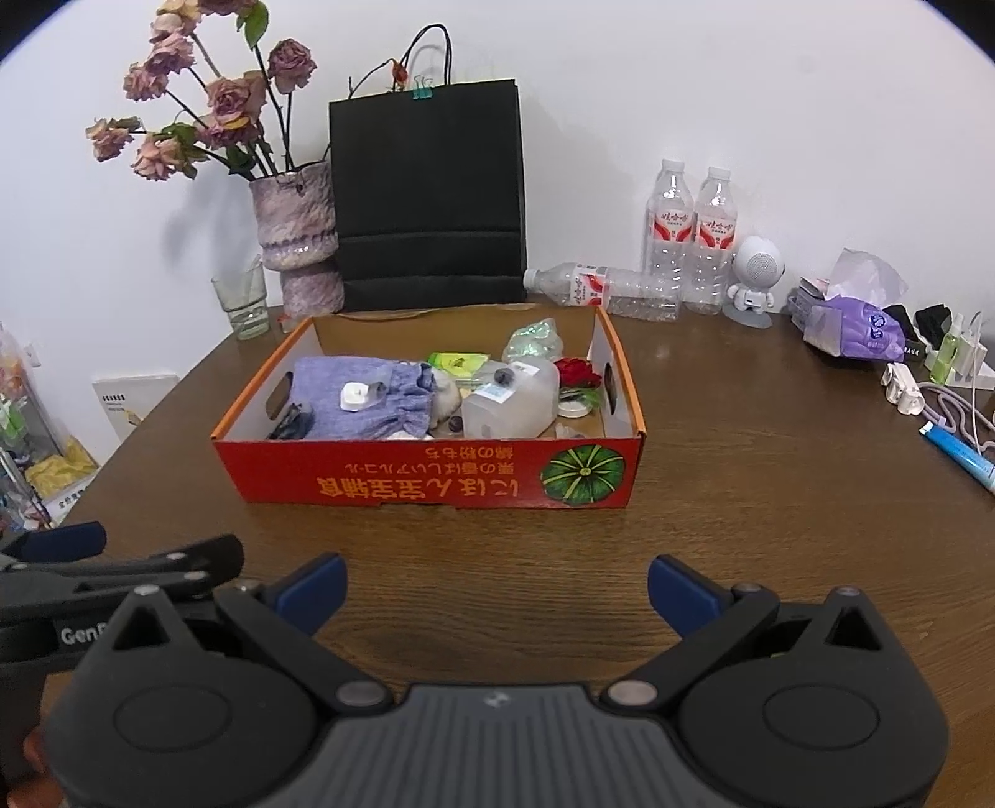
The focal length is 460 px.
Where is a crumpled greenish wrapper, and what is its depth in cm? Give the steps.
Pixel: (535, 339)
Edge pixels: (509, 339), (562, 340)
Apparent span = sqrt((562 - 509)^2 + (340 - 339)^2) = 53 px
Actual span: about 5.3 cm
Depth = focal length * actual span / apparent span = 460 * 5.3 / 53 = 46.0 cm
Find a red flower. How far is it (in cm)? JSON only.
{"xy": [577, 371], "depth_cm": 41.2}
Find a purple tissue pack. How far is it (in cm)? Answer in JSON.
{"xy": [852, 324], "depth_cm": 46.8}
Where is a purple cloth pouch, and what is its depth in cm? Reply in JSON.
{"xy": [329, 410], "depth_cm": 37.2}
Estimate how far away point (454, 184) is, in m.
0.516
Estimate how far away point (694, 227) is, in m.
0.564
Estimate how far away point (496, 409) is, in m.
0.348
